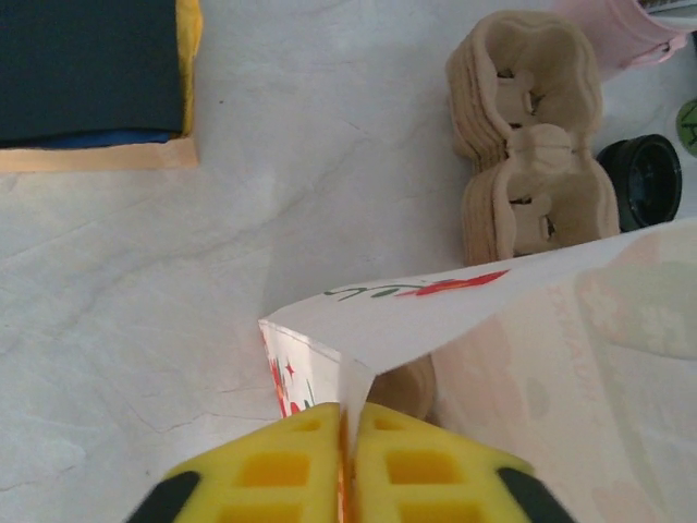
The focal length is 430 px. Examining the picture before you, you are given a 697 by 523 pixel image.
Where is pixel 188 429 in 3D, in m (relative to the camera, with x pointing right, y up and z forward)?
(-0.112, -0.122, 0.311)

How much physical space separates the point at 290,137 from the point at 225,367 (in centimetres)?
19.0

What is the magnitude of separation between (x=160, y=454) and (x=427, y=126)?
13.46 inches

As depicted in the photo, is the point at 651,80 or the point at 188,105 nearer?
the point at 188,105

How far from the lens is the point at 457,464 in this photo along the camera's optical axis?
0.065 meters

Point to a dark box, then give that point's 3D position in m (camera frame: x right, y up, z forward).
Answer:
(87, 65), at (-0.165, 0.128, 0.274)

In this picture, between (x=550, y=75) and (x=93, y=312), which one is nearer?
(x=93, y=312)

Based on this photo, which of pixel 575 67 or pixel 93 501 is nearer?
pixel 93 501

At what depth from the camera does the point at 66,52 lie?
0.273 metres

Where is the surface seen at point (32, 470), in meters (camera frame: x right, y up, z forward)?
(-0.208, -0.139, 0.284)

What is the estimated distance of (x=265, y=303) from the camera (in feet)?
1.094

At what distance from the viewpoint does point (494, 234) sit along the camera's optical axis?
0.298m

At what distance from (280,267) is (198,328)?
0.251 ft

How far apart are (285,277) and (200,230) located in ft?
0.244

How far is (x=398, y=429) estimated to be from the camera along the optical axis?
0.250 ft

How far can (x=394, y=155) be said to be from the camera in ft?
1.226

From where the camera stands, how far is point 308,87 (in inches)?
14.21

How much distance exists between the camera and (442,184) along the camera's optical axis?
1.254 ft

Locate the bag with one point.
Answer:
(490,327)
